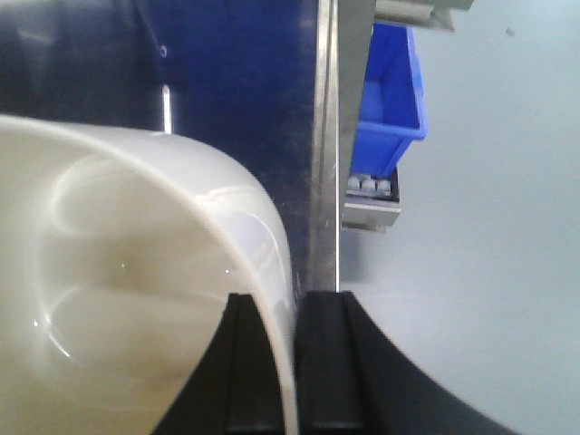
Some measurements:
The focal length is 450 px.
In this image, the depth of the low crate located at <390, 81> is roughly 120.3 centimetres.
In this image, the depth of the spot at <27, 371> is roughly 15.6 centimetres.
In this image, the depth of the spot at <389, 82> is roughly 120.8 centimetres.
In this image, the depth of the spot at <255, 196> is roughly 12.8 centimetres.
